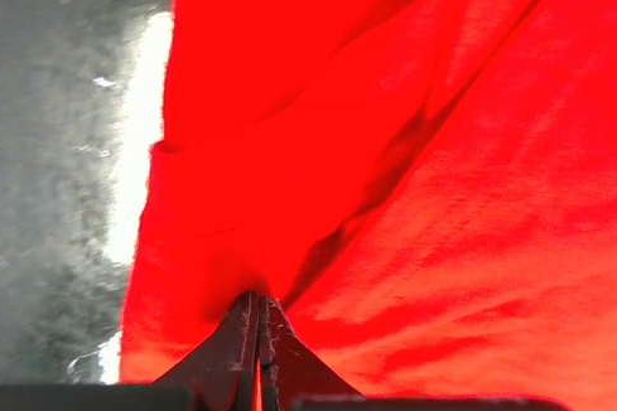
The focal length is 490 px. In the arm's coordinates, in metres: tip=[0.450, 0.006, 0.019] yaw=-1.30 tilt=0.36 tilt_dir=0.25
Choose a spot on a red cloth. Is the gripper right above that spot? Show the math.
Red cloth: pixel (414, 145)
Going straight down, the gripper lands at: (260, 307)
Offset right in the image ≈ 0.038 m
Offset up in the image ≈ 0.051 m
Image right, in the arm's axes = (cos(yaw), sin(yaw)) = (cos(-1.30), sin(-1.30)) = (0.267, -0.964)
Image up, in the arm's axes = (-sin(yaw), cos(yaw)) = (0.964, 0.267)
Move = offset right × image right + offset up × image up = 0.038 × (0.267, -0.964) + 0.051 × (0.964, 0.267) = (0.059, -0.023) m
Target = tip + move = (0.450, 0.006) + (0.059, -0.023) = (0.509, -0.017) m
Distance to move = √(0.059² + (-0.023)²) = 0.063 m
Lined up (within 0.02 m)? 0.063 ≥ 0.02, so no
